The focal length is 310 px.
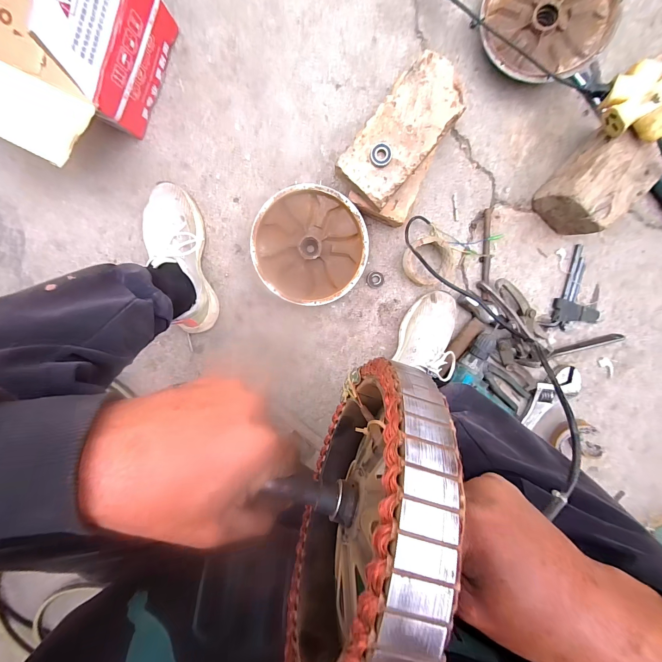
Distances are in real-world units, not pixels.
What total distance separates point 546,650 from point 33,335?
43.2 centimetres

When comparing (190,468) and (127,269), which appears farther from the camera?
(127,269)

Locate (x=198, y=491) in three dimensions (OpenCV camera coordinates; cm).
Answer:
(-6.5, 7.9, 15.3)

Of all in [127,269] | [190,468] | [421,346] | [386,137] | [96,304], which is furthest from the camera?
[421,346]

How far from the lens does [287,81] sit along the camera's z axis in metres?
0.57

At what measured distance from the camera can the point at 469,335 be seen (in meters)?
0.64

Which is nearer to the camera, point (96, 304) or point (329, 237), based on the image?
point (96, 304)

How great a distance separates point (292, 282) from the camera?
1.972 ft

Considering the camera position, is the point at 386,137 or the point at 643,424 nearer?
the point at 386,137

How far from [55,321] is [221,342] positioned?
13.66 inches

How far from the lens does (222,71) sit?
0.57 meters

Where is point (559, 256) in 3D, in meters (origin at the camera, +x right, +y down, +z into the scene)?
(0.468, -0.152, 0.633)

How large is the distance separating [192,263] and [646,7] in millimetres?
943

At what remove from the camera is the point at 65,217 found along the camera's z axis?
60.1 centimetres

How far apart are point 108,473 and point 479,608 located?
0.20m

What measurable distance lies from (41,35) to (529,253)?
2.710ft

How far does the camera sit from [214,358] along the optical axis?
0.65m

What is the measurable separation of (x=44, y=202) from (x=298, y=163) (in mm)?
494

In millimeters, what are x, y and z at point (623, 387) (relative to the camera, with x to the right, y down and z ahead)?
(659, 128, 697)

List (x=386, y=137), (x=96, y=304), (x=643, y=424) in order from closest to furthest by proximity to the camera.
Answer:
(x=96, y=304)
(x=386, y=137)
(x=643, y=424)

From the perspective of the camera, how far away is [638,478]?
754 mm

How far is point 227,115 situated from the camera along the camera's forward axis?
1.902 ft

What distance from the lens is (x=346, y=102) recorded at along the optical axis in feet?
1.90
